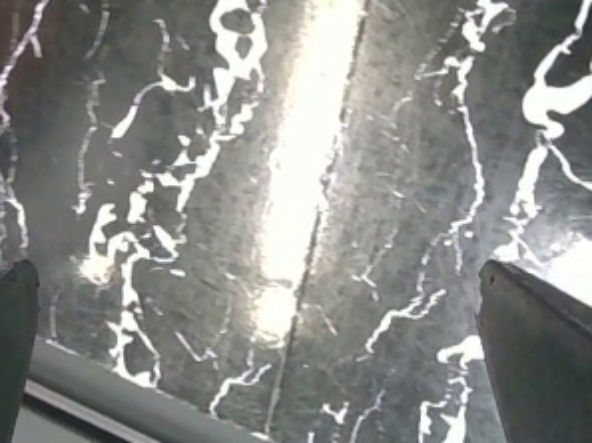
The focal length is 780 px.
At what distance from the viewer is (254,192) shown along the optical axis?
1.099 ft

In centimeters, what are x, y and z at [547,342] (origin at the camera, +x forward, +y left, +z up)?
(11.6, -3.6, -1.7)

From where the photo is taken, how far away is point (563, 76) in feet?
0.91

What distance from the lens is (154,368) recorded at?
1.241ft

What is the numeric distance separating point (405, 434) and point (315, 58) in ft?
0.53

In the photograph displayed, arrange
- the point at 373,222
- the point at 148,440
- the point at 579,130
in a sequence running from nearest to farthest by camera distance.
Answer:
the point at 579,130 < the point at 373,222 < the point at 148,440

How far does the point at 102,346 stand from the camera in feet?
1.27

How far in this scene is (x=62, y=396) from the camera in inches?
16.23

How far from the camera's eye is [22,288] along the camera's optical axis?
5.55 inches

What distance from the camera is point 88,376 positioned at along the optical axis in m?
0.40

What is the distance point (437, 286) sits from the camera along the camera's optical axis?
0.31 m

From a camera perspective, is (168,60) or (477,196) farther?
(168,60)

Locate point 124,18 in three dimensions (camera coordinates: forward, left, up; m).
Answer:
(0.339, 0.076, 0.090)

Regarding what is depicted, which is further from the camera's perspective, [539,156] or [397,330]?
[397,330]

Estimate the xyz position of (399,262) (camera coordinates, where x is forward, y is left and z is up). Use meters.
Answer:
(0.318, -0.041, -0.016)

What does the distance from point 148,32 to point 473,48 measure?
140 millimetres

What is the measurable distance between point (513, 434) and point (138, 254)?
25.8 centimetres

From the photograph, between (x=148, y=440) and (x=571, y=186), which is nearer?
(x=571, y=186)

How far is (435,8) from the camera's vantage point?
0.946 feet

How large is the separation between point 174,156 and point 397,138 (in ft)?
0.34

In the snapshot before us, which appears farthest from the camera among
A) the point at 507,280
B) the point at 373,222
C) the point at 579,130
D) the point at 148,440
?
the point at 148,440

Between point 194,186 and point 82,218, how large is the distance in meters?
0.07

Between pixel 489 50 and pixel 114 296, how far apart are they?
20.8 centimetres
